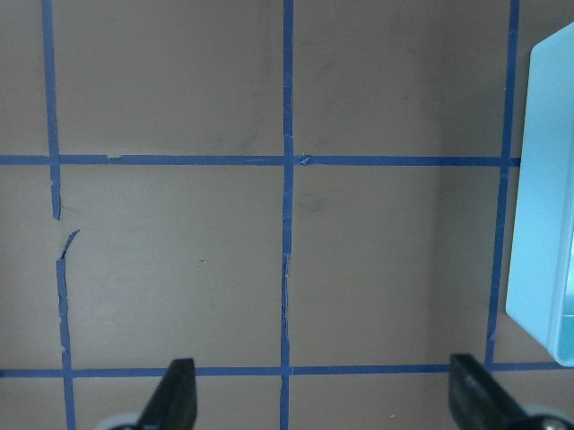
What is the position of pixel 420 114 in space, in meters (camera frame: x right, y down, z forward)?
(0.137, -0.106, 0.446)

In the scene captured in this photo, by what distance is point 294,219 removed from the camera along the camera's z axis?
456 mm

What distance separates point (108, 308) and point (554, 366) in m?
0.526

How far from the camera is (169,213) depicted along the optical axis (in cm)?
45.0

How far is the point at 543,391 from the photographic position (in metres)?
0.498

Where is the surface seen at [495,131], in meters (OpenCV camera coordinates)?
(0.222, -0.089, 0.452)

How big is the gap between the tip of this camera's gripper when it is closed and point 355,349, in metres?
0.342

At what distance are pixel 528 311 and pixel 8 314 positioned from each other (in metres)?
0.561

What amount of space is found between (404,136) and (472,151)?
7.7cm

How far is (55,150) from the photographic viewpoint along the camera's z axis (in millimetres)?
435

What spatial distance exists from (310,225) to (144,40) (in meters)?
0.258

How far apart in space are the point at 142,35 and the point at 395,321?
41.3 centimetres

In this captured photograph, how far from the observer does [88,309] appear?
46.1 centimetres

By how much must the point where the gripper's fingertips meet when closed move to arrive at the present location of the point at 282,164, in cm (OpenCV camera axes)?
(-2.2, -11.2, 28.8)

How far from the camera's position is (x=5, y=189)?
439 millimetres

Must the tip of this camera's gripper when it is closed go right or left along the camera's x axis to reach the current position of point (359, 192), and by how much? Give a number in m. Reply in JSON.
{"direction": "right", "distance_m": 0.062}

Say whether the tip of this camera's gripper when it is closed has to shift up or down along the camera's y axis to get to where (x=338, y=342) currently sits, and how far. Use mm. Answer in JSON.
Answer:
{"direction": "down", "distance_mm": 91}

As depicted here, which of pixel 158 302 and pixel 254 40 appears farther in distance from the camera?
pixel 158 302

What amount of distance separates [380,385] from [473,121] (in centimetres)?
31.9

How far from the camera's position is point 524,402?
49.9 cm

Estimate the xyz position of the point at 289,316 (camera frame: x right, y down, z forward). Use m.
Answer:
(-0.004, 0.119, 0.471)

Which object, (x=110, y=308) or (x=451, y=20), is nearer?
(x=451, y=20)

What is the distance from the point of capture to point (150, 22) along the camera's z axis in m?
0.422

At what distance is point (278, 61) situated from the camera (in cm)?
43.2
